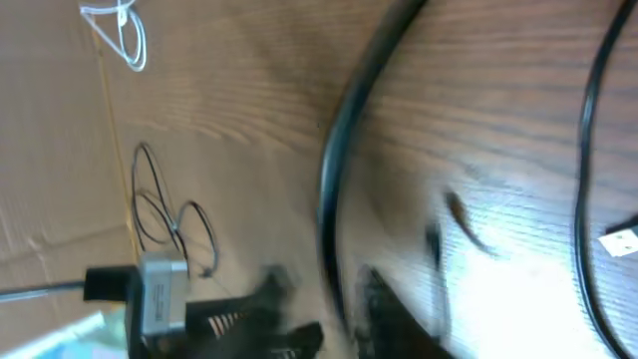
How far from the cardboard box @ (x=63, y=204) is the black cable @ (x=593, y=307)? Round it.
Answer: Estimated: 88cm.
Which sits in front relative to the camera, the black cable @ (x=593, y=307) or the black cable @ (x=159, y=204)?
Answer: The black cable @ (x=593, y=307) sits closer.
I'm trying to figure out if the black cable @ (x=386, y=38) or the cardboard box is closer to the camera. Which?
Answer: I'd say the black cable.
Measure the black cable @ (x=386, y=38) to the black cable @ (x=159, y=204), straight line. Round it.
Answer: My estimate is 56cm.
